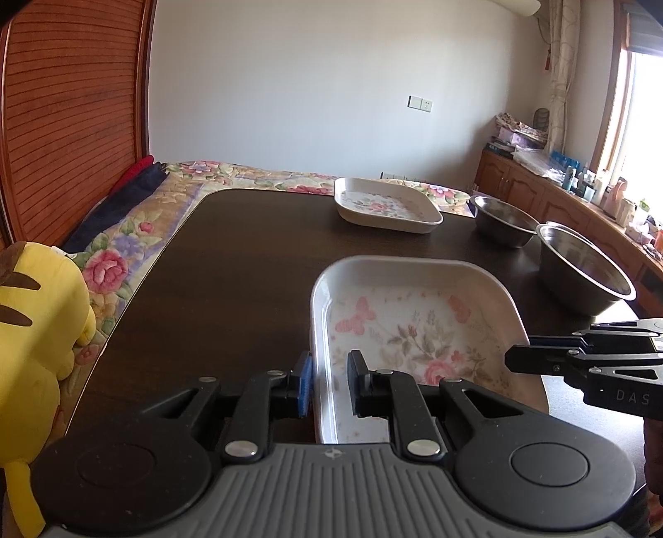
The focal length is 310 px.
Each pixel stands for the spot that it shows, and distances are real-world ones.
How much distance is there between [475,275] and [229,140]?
82.15 inches

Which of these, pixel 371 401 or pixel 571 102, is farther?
pixel 571 102

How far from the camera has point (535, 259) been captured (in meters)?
0.41

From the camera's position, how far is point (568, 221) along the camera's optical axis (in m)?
1.29

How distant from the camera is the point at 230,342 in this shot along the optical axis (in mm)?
215

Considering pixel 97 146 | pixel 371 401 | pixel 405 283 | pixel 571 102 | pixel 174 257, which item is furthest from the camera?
pixel 571 102

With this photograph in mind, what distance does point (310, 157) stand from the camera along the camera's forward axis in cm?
199.3

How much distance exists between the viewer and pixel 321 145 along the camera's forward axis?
195.1 cm

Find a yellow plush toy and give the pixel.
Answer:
(37, 331)

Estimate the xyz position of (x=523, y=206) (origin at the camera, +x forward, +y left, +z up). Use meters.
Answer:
(1.646, -1.174, 0.534)

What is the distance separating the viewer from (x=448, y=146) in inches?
78.78

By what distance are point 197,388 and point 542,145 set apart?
2.45m

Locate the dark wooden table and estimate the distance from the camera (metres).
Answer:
(249,257), 0.303 metres

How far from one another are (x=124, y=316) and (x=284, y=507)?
23.7 cm

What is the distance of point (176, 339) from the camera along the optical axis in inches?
8.14

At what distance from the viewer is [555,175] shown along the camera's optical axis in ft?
4.67

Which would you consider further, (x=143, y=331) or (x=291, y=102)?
(x=291, y=102)

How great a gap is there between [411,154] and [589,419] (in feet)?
7.11

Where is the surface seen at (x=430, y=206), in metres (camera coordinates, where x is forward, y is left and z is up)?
(0.443, -0.142, 0.127)
